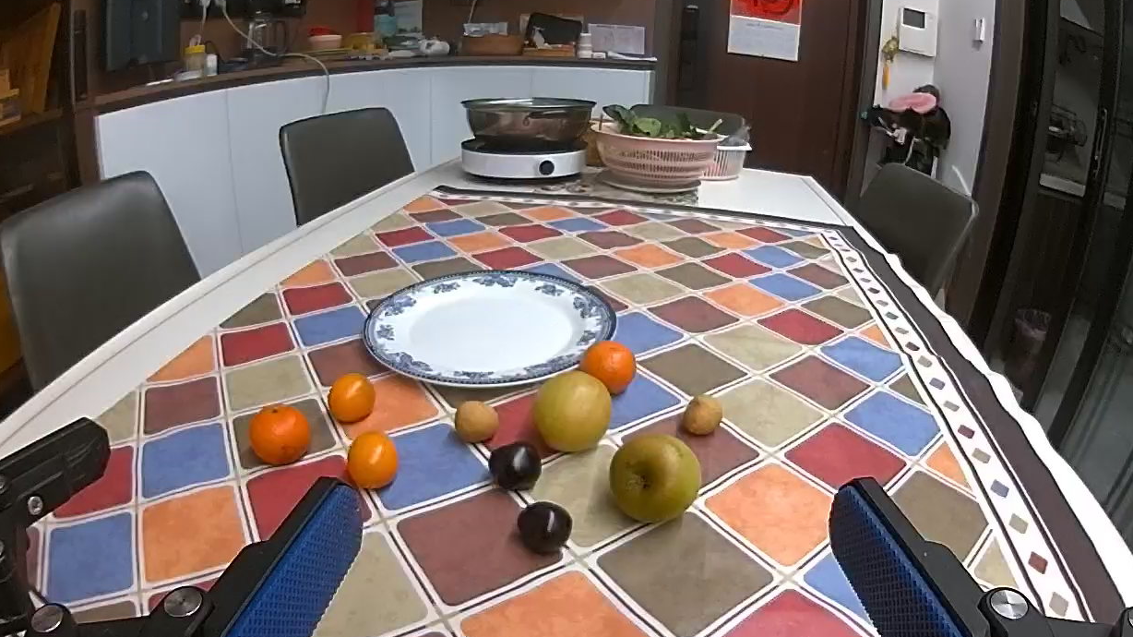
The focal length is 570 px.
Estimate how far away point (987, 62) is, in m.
1.556
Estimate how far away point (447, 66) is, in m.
2.088
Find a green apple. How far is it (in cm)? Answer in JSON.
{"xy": [651, 474], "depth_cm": 28.3}
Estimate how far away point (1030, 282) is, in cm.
174.1
